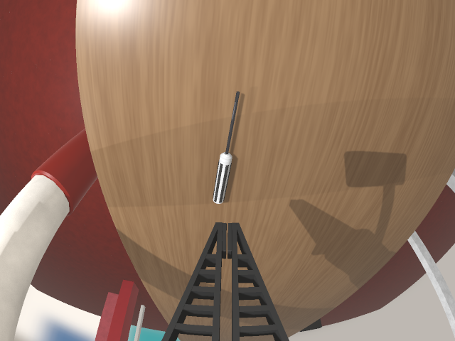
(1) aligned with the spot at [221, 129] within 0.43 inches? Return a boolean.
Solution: false
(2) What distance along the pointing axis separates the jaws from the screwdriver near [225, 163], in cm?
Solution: around 9.3 centimeters
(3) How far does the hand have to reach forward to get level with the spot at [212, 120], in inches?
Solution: around 4.1 inches
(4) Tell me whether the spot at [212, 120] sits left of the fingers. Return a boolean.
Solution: true
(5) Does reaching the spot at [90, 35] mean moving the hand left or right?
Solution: left
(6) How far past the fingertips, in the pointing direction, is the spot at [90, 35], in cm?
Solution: around 10.2 centimeters
